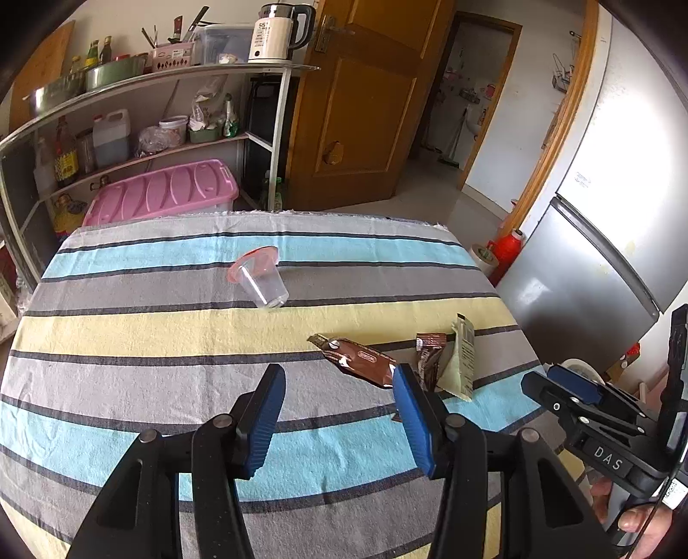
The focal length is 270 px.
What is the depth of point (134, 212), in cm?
55.6
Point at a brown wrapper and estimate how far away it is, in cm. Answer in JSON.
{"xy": [356, 359], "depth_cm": 18.7}
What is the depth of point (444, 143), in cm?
285.8
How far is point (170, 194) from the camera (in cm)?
64.1
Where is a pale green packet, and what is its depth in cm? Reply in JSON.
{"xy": [462, 361], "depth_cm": 20.0}
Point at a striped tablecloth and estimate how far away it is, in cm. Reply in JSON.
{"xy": [171, 326], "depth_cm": 18.1}
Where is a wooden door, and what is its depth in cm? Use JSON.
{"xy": [361, 107], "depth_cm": 98.3}
